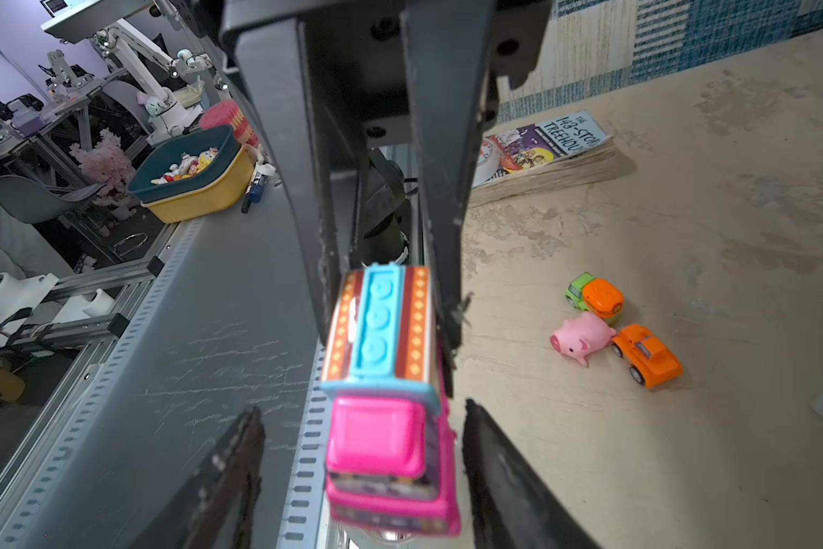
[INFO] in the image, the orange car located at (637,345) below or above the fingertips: Above.
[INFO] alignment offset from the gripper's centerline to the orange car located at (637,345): Right 22 centimeters, down 12 centimeters.
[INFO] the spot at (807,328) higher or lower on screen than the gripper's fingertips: Higher.
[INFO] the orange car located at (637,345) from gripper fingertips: 30 centimeters.
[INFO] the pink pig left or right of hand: Right.
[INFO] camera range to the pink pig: 31 centimeters.
